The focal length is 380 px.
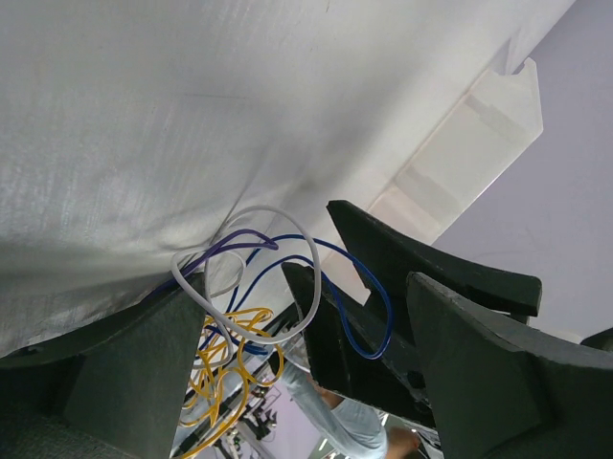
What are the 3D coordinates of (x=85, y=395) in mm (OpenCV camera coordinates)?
(-42, 30, 69)

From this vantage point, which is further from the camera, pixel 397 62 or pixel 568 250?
pixel 568 250

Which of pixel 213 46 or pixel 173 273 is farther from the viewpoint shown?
pixel 173 273

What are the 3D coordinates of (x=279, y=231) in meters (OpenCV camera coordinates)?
(-0.016, -0.002, 0.202)

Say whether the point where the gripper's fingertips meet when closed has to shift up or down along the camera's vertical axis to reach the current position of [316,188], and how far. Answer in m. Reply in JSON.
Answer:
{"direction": "up", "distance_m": 0.041}

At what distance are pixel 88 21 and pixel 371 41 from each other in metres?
0.089

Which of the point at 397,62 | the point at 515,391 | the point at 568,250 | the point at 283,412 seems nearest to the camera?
the point at 515,391

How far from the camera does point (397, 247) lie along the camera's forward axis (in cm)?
20.8

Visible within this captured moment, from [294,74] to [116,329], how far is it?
7.6 centimetres

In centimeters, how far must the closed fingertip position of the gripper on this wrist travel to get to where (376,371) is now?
8.3

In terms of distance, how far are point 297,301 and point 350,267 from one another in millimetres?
280

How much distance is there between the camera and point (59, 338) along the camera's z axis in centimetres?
8.1

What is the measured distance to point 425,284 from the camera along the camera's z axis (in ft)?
0.410

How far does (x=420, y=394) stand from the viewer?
0.169m

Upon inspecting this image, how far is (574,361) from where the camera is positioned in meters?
0.061

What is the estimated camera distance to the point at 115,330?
86mm

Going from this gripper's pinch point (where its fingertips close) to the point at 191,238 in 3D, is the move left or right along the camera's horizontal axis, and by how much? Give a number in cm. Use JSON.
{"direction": "left", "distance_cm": 3.5}

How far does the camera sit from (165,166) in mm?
81

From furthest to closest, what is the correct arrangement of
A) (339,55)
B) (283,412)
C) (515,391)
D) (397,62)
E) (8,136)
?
(283,412)
(397,62)
(339,55)
(515,391)
(8,136)

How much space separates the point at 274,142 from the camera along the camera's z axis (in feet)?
0.375

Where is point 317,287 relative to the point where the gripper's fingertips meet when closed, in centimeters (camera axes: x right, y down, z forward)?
(0.5, 0.5, 1.2)

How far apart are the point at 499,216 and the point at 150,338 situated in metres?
0.830

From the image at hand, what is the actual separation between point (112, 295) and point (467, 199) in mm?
359

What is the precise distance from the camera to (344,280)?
47.2cm

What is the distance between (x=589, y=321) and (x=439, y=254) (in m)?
0.782

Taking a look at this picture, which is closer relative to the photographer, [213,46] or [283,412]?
[213,46]

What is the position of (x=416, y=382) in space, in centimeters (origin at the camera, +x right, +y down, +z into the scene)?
(4.9, 6.7, 17.0)
